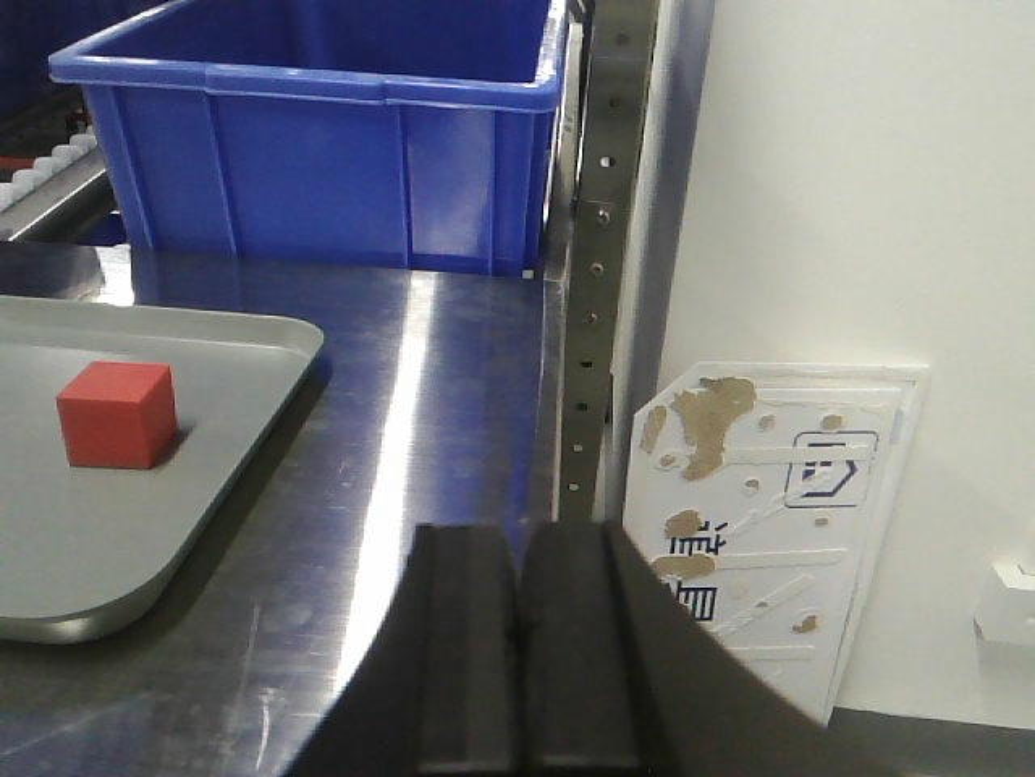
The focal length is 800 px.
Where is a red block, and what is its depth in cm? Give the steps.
Pixel: (114, 413)
Endpoints: (117, 361), (117, 468)
Apparent size = 468 - 361 = 107 px
True size: about 4.8 cm
Depth = focal length * true size / apparent size = 800 * 4.8 / 107 = 35.9 cm
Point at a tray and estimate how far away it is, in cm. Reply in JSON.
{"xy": [97, 552], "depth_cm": 30.9}
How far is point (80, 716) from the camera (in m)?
0.251
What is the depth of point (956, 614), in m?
0.980
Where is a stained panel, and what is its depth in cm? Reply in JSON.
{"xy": [777, 504], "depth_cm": 89.9}
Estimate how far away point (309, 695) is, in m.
0.261
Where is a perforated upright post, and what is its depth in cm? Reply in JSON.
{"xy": [599, 243], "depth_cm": 72.3}
